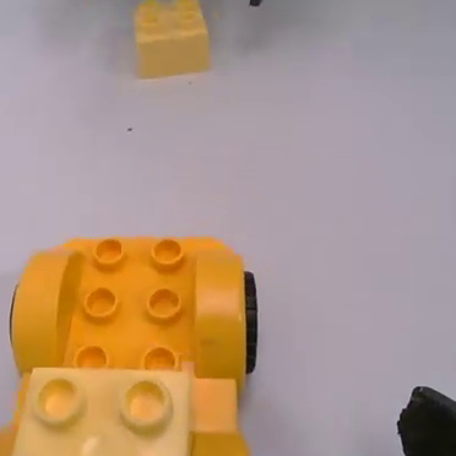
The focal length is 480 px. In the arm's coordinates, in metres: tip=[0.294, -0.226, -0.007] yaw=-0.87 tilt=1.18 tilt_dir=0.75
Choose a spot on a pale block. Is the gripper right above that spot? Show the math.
Pale block: pixel (110, 449)
Where the gripper would land: (168, 412)
Gap right in the picture ≈ -0.009 m
Gap up in the picture ≈ -0.009 m
Picture right, in the arm's axes = (cos(yaw), sin(yaw)) = (cos(-0.87), sin(-0.87)) = (0.645, -0.764)
Picture up, in the arm's axes = (-sin(yaw), cos(yaw)) = (0.764, 0.645)
Move = gap right × picture right + gap up × picture up = -0.009 × (0.645, -0.764) + (-0.009) × (0.764, 0.645) = (-0.013, 0.001) m
Goal = tip + move = (0.294, -0.226) + (-0.013, 0.001) = (0.281, -0.225) m
Length of the move = √((-0.013)² + 0.001²) = 0.013 m
Lined up (within 0.02 m)? 0.013 < 0.02, so yes
